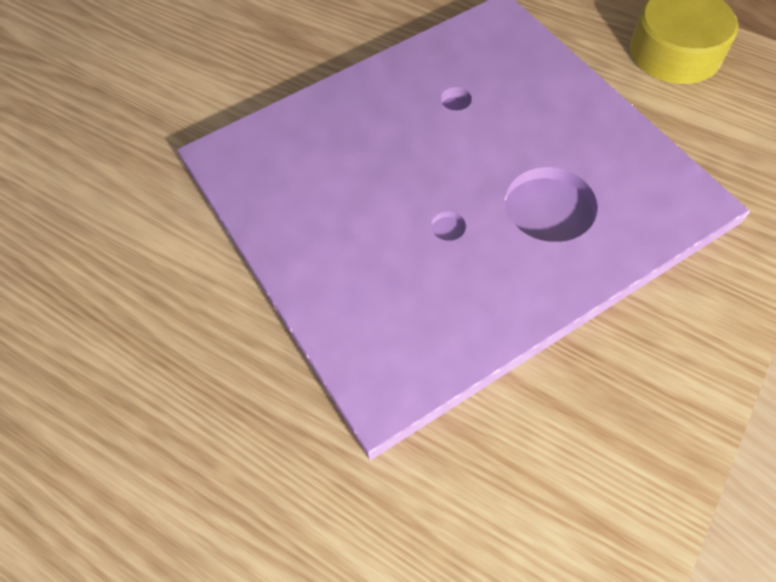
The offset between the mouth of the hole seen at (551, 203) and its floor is 0.3 inches.
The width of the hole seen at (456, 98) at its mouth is 0.5 inches.
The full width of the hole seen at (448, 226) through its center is 0.5 inches.
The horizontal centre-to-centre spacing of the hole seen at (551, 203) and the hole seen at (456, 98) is 2.6 inches.
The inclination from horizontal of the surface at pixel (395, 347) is 0 degrees.
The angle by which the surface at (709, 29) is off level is 0 degrees.
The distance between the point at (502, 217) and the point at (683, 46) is 4.5 inches.
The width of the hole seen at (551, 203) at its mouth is 1.4 inches.
